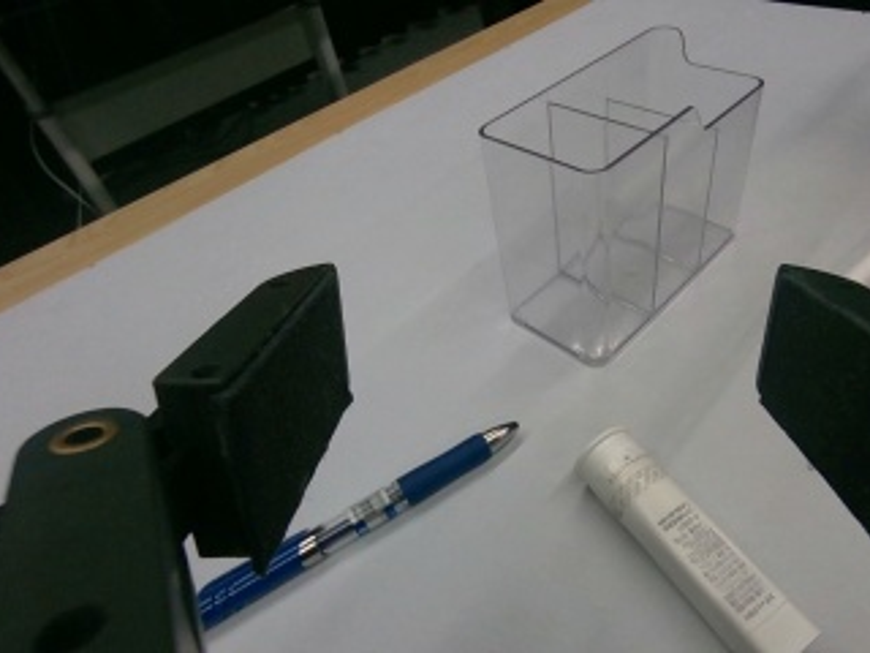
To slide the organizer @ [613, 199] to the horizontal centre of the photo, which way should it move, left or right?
left
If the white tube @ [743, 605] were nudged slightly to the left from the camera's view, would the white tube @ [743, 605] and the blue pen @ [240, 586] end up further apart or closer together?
closer together
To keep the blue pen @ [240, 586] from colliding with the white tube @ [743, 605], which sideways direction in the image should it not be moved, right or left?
right
